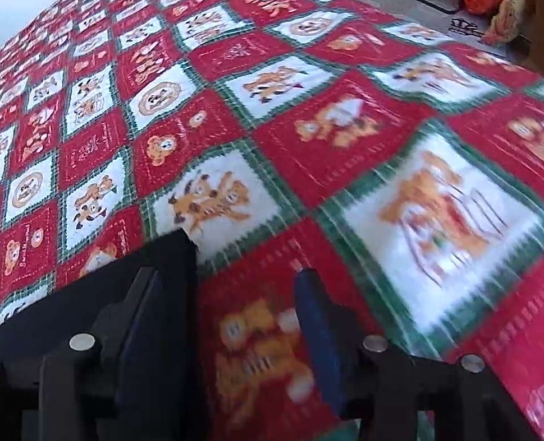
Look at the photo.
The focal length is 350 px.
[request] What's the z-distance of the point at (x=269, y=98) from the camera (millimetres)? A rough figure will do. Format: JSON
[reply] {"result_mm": 262}
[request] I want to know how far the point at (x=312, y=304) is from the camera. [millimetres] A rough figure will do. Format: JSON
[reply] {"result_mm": 99}
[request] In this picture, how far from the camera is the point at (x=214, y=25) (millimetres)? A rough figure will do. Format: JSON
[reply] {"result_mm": 413}
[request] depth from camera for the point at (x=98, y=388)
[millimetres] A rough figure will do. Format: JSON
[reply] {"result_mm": 63}
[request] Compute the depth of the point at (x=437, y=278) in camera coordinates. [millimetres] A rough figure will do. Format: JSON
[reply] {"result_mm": 121}
